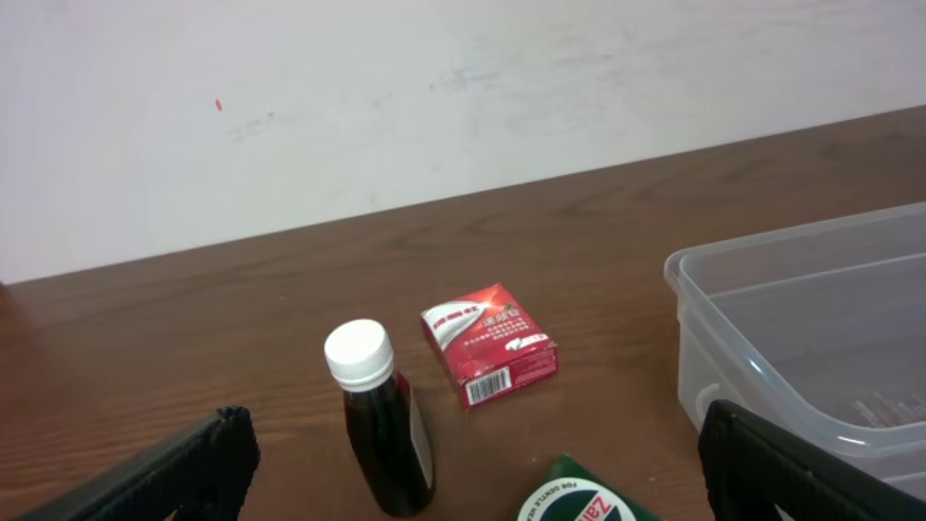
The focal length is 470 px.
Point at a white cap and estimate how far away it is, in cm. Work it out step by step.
Position in the image: (358, 348)
Endpoints: (348, 322), (370, 388)
Apparent size = sqrt((370 - 348)^2 + (388 - 322)^2) = 70 px
True size: about 3.4 cm
Distance from the camera = focal length * true size / apparent size = 470 * 3.4 / 70 = 22.8 cm
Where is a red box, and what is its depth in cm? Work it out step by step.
Position in the image: (486, 339)
Endpoints: (445, 360), (535, 323)
Apparent size = sqrt((535 - 445)^2 + (360 - 323)^2) = 97 px
True size: about 6.7 cm
Distance from the camera = focal length * true size / apparent size = 470 * 6.7 / 97 = 32.5 cm
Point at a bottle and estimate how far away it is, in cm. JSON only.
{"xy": [387, 434], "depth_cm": 23.1}
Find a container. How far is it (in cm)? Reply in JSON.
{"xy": [802, 297], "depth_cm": 27.9}
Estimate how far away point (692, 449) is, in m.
0.267
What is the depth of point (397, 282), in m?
0.465
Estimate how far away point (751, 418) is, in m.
0.082
